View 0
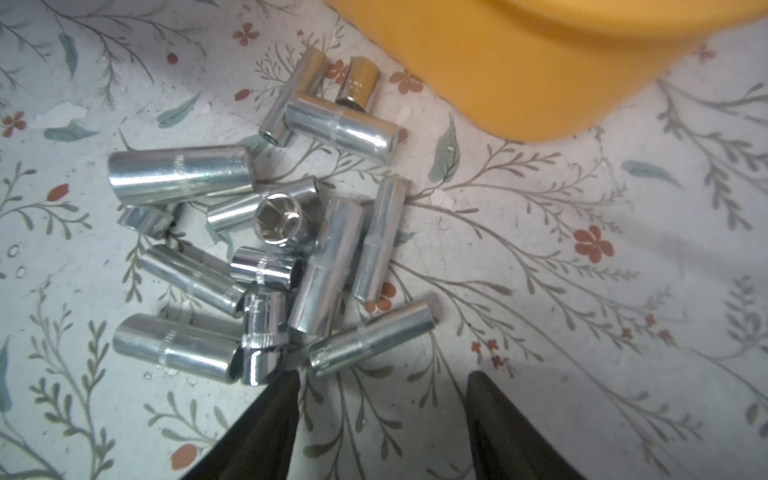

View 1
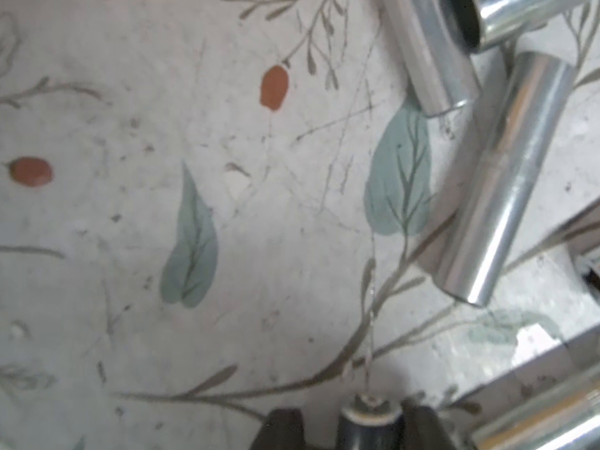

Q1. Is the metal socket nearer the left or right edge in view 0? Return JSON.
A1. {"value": "left"}

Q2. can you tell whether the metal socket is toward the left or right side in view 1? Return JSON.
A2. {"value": "right"}

